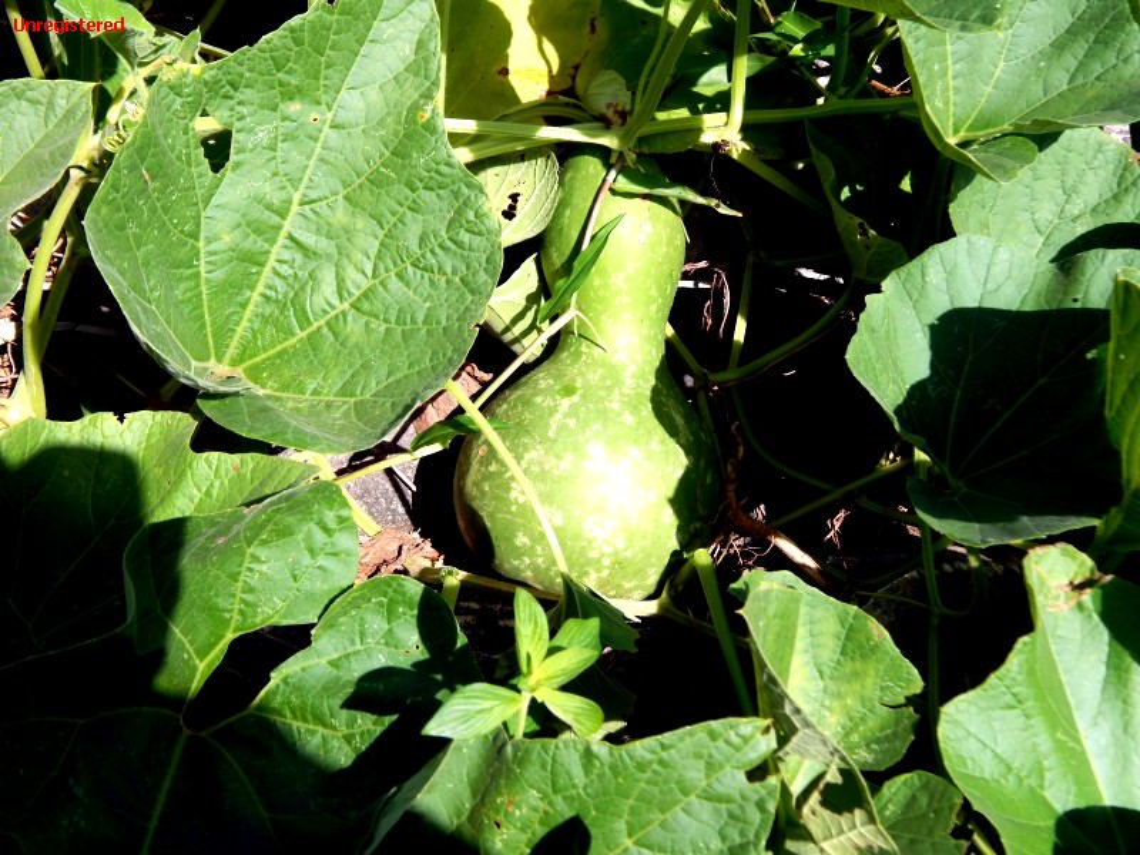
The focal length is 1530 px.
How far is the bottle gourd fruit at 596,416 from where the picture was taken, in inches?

Around 35.8 in.

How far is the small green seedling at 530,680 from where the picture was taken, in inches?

Around 28.2 in.

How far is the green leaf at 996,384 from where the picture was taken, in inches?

Around 31.6 in.

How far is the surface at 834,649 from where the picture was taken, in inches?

Around 29.7 in.

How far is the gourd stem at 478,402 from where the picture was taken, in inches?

Around 36.1 in.

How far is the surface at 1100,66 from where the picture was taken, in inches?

Around 32.0 in.

